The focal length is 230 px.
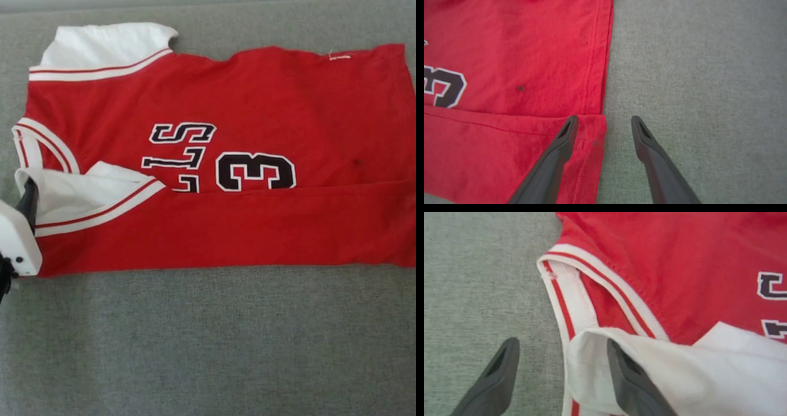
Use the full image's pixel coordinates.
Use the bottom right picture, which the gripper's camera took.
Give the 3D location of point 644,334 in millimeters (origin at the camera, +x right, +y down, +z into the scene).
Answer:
(21, 11, 132)

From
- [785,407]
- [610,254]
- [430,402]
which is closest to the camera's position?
[430,402]

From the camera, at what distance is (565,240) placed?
0.151 meters

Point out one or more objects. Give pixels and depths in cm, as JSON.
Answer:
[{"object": "folded white sleeve", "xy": [694, 372], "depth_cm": 11.5}]

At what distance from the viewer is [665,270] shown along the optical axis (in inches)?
6.23

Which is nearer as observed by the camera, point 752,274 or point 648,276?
point 648,276

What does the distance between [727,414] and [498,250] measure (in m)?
0.166

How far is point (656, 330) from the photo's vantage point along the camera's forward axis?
13.5cm

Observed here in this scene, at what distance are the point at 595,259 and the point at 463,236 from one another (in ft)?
0.326

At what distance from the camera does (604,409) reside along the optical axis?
110 millimetres

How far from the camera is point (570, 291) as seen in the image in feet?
0.457

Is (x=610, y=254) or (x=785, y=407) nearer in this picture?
(x=785, y=407)

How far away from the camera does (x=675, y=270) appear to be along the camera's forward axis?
0.159 m

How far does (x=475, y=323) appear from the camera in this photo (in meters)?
0.121

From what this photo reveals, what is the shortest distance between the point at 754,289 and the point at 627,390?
13.3 cm

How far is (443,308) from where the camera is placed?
0.402 ft

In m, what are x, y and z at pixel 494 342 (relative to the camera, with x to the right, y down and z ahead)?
(-0.061, 0.016, 0.119)

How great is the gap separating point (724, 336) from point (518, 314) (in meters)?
0.115
